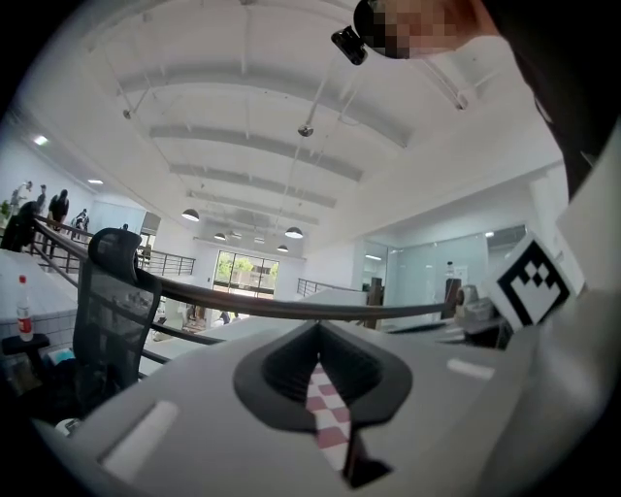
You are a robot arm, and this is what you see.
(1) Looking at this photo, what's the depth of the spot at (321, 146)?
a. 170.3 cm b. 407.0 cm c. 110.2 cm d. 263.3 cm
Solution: d. 263.3 cm
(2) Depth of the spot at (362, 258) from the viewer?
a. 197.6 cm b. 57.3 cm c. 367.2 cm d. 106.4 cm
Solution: c. 367.2 cm
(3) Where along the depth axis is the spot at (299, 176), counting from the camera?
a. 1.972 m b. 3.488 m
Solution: b. 3.488 m
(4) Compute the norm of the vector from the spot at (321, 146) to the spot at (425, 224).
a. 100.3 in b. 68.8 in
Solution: a. 100.3 in
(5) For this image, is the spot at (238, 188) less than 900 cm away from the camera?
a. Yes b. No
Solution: a. Yes
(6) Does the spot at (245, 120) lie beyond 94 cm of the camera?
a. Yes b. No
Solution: a. Yes
